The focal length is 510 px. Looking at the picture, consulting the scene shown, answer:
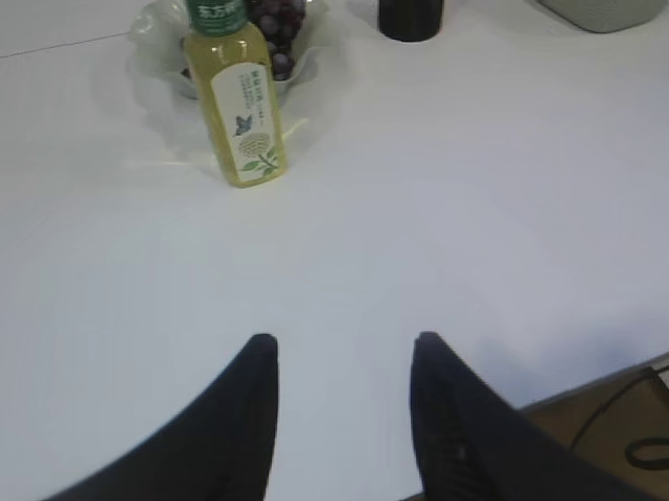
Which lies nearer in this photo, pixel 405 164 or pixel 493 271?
pixel 493 271

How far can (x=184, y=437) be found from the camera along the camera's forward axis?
0.077m

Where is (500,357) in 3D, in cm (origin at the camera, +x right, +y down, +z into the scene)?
(12.0, 9.0, 37.5)

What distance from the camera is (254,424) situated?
3.71 inches

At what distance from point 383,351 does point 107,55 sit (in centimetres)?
49.4

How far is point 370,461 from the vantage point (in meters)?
0.333

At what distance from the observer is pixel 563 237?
0.441 metres

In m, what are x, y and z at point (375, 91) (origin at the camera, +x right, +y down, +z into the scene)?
(0.045, -0.158, 0.572)

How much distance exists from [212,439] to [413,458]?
29.0 centimetres

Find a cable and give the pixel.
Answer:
[632,451]

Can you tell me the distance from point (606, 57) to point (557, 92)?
9.7cm

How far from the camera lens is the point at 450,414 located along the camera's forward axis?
8.6 centimetres

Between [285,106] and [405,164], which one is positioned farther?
[285,106]

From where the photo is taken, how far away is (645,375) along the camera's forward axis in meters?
0.396

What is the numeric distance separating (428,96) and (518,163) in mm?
130

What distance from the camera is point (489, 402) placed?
8.7 cm

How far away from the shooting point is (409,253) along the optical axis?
17.05 inches
